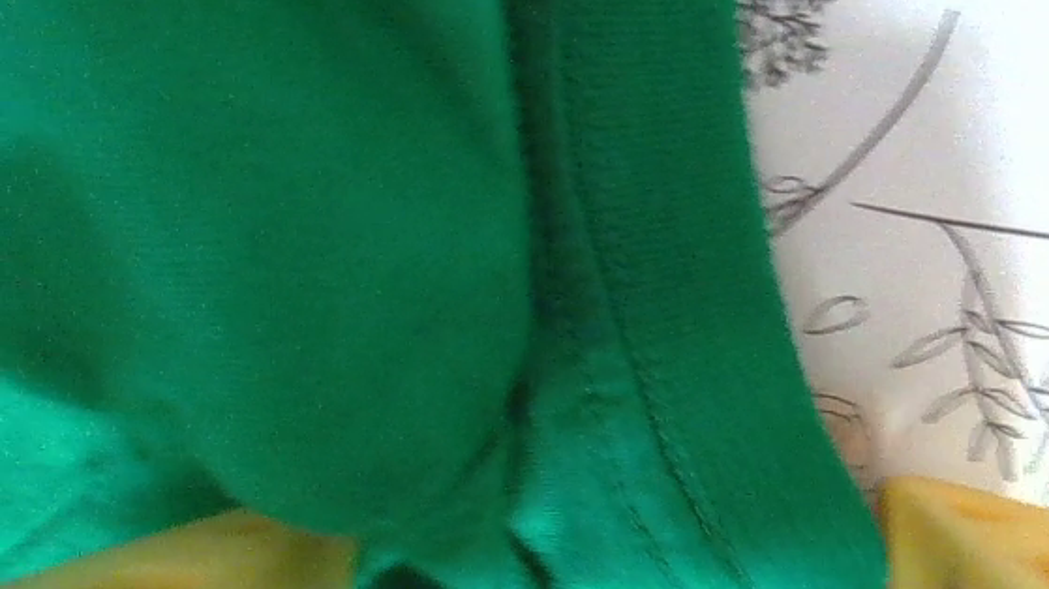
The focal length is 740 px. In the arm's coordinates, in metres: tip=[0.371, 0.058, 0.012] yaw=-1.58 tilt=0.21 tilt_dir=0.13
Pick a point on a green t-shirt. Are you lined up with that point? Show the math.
Green t-shirt: at (381, 227)
Where the gripper would land: (615, 514)
Offset right in the image ≈ -0.020 m
Offset up in the image ≈ 0.041 m
Image right, in the arm's axes = (cos(yaw), sin(yaw)) = (cos(-1.58), sin(-1.58)) = (-0.009, -1.000)
Image up, in the arm's axes = (-sin(yaw), cos(yaw)) = (1.000, -0.009)
Move = offset right · image right + offset up · image up = -0.020 · (-0.009, -1.000) + 0.041 · (1.000, -0.009) = (0.041, 0.020) m
Target = tip + move = (0.371, 0.058) + (0.041, 0.020) = (0.412, 0.078) m
Length of the move = √(0.041² + 0.020²) = 0.046 m
Lined up (within 0.02 m)? 0.046 ≥ 0.02, so no
